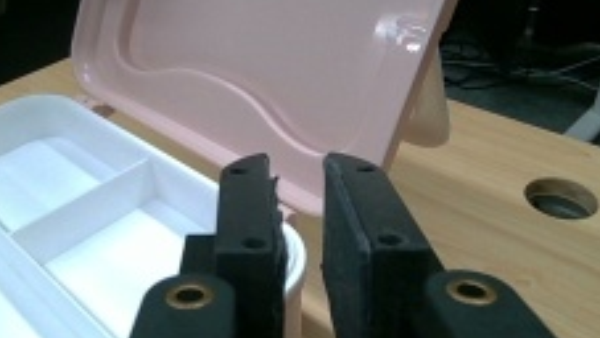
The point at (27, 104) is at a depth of 32 centimeters.
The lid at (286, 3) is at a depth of 27 centimeters.
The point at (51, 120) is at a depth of 33 centimeters.
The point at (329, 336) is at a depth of 35 centimeters.
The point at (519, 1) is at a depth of 205 centimeters.
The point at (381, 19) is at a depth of 24 centimeters.
